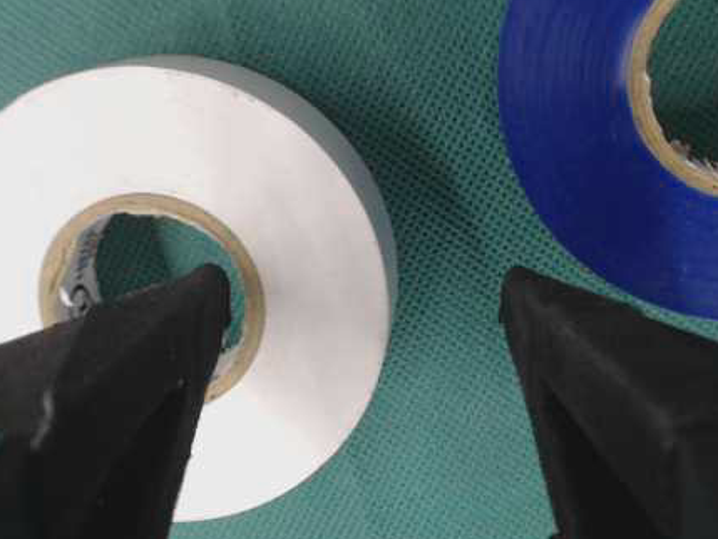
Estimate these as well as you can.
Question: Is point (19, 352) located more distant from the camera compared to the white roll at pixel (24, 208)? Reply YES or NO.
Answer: NO

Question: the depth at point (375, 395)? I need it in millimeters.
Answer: 192 millimeters or so.

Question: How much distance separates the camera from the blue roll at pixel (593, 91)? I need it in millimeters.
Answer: The camera is 156 millimeters from the blue roll at pixel (593, 91).

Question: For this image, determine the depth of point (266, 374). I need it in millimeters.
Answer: It's about 173 millimeters away.

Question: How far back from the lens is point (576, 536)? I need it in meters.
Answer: Roughly 0.12 meters from the viewpoint.

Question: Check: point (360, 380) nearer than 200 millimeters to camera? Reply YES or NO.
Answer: YES

